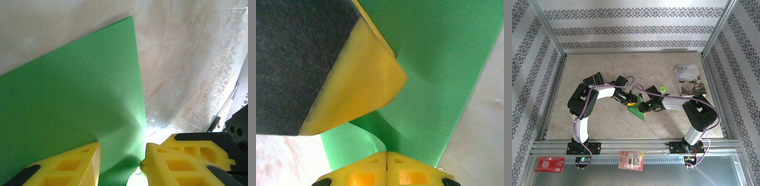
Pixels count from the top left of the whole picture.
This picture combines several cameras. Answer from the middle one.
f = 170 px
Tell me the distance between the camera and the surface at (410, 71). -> 3.7 inches.
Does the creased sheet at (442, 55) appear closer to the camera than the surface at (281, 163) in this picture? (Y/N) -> Y.
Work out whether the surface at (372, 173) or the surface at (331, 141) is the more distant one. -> I'd go with the surface at (331, 141).
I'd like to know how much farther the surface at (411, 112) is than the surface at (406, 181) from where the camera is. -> About 0.9 inches further away.
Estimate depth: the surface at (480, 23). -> It's about 2.9 inches away.
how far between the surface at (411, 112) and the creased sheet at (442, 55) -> 1.3 inches
